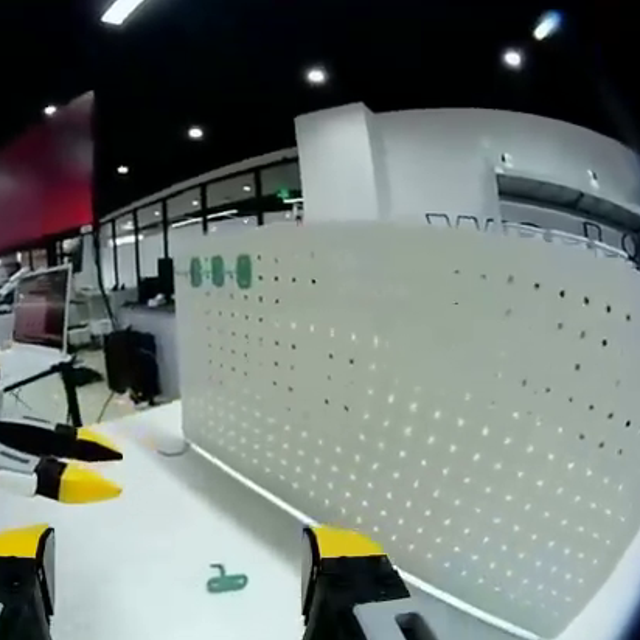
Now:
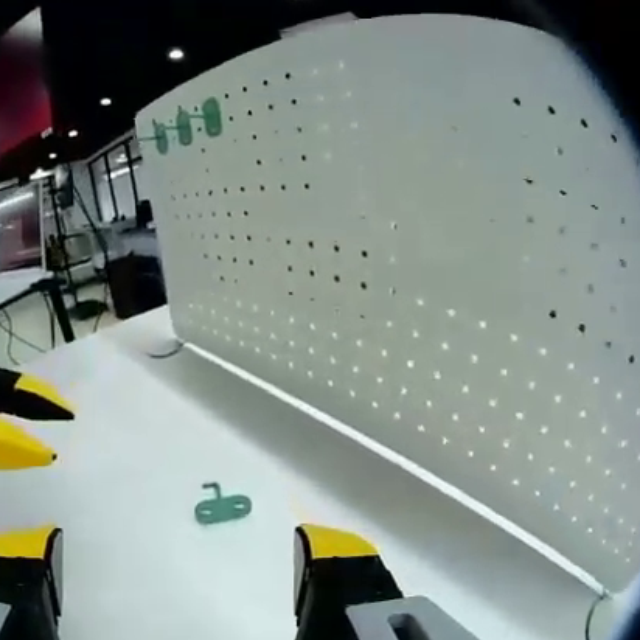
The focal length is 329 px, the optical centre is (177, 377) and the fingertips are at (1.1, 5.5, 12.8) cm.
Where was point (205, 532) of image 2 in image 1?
[209, 600]
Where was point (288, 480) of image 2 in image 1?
[278, 565]
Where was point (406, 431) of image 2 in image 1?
[388, 523]
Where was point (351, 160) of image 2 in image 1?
[360, 322]
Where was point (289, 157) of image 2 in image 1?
[304, 320]
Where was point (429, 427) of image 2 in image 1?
[406, 521]
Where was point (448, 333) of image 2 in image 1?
[426, 453]
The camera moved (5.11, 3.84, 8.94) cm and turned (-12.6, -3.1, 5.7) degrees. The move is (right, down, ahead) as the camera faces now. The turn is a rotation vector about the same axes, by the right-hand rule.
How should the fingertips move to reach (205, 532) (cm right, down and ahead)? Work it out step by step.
Same point in image 1: (209, 600)
Lens distortion: too large to triangulate
Depth ~ 23.8 cm
Right of the camera ~ 2.2 cm
Down from the camera ~ 12.2 cm
Offset = (right, down, depth) - fingertips = (2.2, 12.2, 23.8) - (1.1, 5.5, 12.8) = (1.1, 6.7, 11.0) cm
Between the fingers? no
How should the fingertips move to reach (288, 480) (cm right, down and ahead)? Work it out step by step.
Same point in image 1: (278, 565)
Lens distortion: too large to triangulate
Depth ~ 26.7 cm
Right of the camera ~ 9.7 cm
Down from the camera ~ 9.1 cm
Offset = (right, down, depth) - fingertips = (9.7, 9.1, 26.7) - (1.1, 5.5, 12.8) = (8.6, 3.6, 13.9) cm
Between the fingers? no
